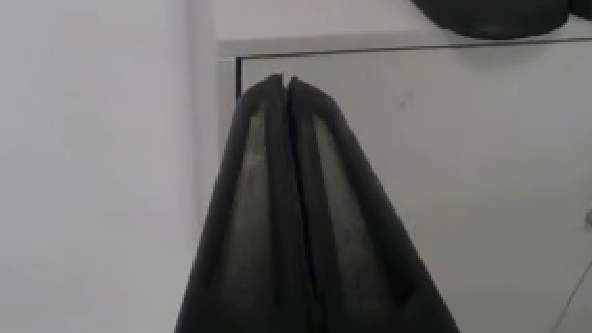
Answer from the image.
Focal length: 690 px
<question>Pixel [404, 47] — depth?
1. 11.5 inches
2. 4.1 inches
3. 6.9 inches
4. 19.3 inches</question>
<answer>1</answer>
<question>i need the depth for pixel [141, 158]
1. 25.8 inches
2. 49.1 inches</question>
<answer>1</answer>
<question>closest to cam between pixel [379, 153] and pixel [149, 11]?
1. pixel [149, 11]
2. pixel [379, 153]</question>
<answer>2</answer>
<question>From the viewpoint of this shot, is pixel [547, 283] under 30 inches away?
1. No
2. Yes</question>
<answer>2</answer>
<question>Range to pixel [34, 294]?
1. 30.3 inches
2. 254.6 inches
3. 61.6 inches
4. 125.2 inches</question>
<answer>1</answer>
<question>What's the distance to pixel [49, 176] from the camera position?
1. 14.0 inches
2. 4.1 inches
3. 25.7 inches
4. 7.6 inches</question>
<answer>3</answer>
